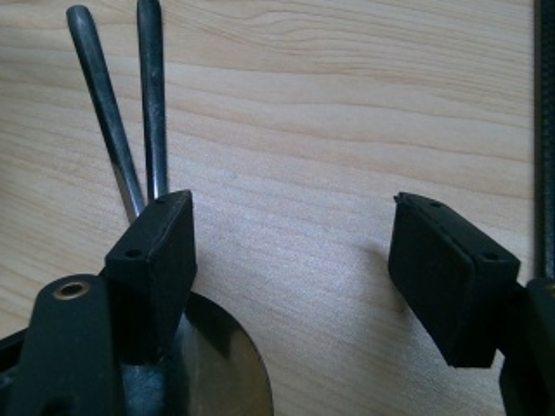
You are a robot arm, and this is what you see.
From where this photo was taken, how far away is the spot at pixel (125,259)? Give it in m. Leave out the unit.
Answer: 0.063
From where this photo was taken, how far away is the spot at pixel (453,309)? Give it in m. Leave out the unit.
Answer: 0.071
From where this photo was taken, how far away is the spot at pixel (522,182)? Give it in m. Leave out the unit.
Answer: 0.125
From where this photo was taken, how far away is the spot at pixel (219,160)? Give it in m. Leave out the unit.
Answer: 0.124
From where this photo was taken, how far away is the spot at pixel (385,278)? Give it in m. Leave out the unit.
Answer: 0.107
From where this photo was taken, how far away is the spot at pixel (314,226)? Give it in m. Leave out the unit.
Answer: 0.114
